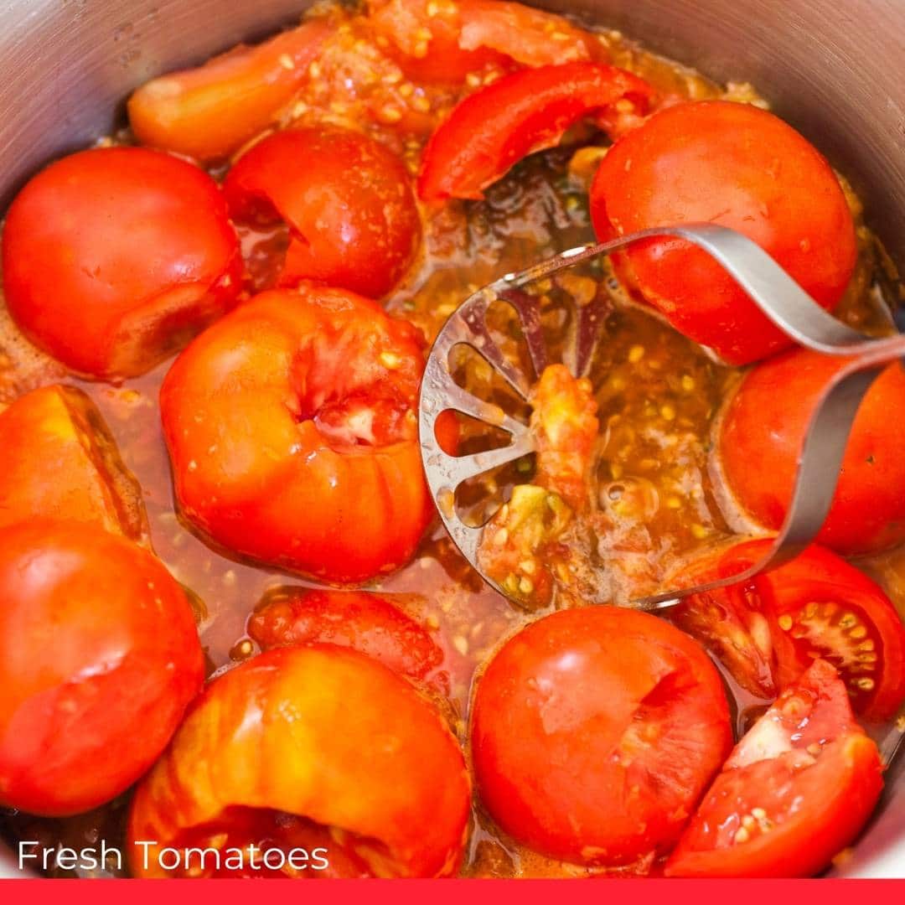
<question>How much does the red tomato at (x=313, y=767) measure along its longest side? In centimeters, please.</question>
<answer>6.9 cm</answer>
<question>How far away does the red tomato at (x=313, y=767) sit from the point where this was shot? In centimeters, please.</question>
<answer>35.1 cm</answer>
